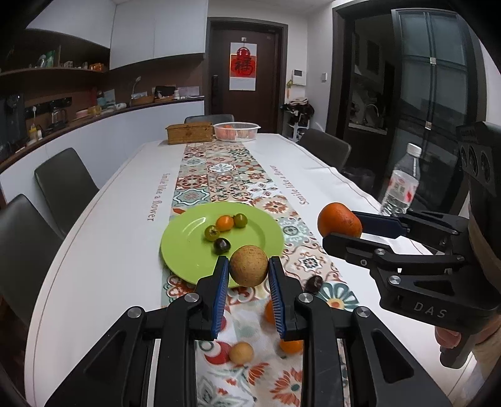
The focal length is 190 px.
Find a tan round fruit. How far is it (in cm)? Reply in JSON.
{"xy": [249, 260], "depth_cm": 11.5}
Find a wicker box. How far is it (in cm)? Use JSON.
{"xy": [188, 132], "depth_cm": 93.8}
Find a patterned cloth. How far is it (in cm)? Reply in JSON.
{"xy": [216, 171], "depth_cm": 63.0}
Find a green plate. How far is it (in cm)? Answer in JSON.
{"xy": [188, 255], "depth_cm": 31.1}
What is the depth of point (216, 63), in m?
1.784
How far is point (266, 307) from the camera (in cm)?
22.1
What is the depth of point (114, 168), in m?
1.382
